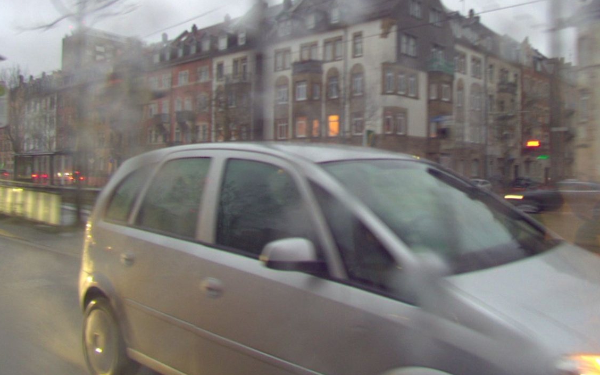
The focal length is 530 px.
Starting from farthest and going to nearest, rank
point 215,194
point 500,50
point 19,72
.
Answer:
point 19,72 > point 500,50 > point 215,194

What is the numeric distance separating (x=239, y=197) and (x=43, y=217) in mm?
9842

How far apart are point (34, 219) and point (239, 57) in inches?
1924

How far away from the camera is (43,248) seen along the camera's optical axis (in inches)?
409

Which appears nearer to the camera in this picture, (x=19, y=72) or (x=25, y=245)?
(x=25, y=245)

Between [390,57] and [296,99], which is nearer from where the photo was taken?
[390,57]

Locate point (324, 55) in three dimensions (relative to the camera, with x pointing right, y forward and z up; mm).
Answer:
(2475, 50217, 12341)

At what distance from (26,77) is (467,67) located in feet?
137

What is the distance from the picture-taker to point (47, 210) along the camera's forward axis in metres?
12.3

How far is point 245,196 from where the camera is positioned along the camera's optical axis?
4051 millimetres

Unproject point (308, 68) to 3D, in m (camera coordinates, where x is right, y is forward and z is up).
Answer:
(0.96, 50.21, 11.09)

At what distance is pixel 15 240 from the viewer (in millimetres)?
11279

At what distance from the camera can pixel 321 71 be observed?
50.2m

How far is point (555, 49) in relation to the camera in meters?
15.6

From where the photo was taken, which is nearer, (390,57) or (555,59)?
(555,59)

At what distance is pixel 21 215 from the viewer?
1348 centimetres

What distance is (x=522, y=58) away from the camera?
64.1 meters

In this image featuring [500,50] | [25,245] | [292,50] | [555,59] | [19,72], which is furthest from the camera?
[292,50]

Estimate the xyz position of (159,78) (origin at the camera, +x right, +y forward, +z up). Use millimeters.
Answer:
(-18554, 71542, 14182)

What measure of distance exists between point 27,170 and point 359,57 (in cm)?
3011

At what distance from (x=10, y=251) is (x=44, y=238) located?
1.59 metres

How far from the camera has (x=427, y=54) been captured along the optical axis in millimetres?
48514

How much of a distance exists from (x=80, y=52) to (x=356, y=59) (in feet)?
122
